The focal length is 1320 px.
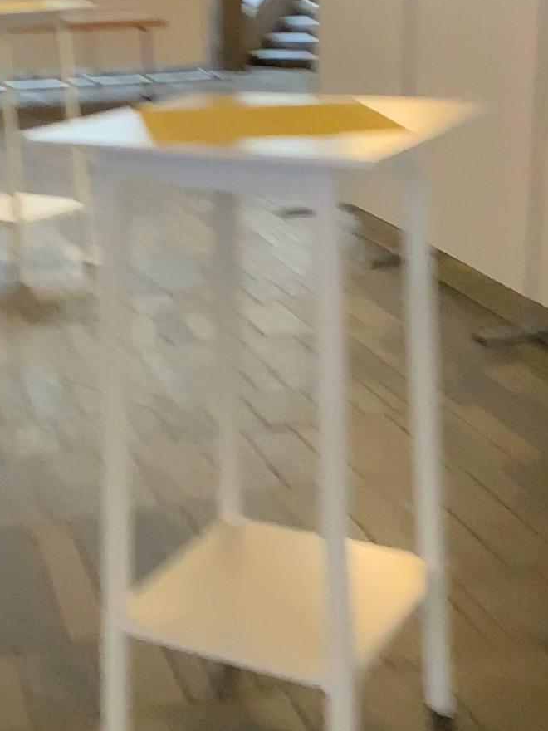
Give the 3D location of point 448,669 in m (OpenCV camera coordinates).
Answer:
(0.34, 0.58, 2.61)

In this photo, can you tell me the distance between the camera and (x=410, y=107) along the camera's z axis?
2177 mm

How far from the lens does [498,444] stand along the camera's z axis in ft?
13.0

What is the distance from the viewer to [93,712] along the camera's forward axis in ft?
8.71

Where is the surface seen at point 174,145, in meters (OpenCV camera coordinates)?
(-0.16, -0.36, 2.14)

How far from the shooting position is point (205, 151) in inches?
80.9

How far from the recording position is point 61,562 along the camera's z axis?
3259mm

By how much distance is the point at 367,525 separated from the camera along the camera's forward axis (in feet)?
10.7

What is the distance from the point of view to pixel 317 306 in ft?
6.88

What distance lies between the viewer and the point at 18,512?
3548mm

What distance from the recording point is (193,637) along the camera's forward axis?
7.67 ft
